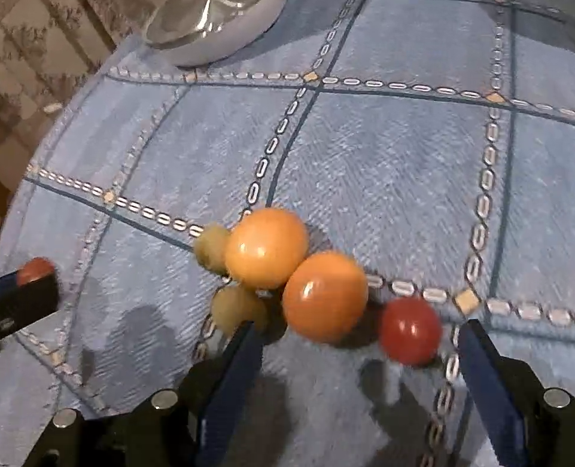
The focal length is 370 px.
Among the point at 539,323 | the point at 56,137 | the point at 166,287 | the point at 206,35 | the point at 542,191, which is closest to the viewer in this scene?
the point at 539,323

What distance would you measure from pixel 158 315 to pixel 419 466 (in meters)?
0.164

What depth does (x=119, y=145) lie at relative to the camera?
28.3cm

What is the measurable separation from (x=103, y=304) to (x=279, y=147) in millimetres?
158

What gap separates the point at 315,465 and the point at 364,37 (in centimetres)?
27.9

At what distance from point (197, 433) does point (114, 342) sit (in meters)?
0.171

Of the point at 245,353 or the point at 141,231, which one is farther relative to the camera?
the point at 141,231

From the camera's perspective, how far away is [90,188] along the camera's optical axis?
27.2 cm

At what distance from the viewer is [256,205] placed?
0.214m

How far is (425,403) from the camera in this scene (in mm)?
144

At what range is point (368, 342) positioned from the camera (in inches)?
6.49

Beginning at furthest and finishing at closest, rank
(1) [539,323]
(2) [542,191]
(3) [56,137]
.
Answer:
(3) [56,137]
(2) [542,191]
(1) [539,323]

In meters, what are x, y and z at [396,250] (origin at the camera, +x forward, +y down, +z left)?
(0.175, 0.009, -0.054)

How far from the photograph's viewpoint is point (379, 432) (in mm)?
146

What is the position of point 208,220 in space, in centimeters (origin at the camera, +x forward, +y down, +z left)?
(22.2, -0.8, 4.9)

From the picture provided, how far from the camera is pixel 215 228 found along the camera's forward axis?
0.197 metres

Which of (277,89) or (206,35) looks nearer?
(277,89)

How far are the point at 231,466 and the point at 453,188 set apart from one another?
0.612ft

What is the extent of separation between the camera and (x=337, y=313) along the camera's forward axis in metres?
0.150

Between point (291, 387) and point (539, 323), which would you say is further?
point (291, 387)

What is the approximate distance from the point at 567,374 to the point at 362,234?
12.5 centimetres

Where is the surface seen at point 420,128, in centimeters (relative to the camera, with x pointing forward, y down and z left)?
(19.6, -6.1, -7.5)

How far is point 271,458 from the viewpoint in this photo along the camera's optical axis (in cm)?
15.7
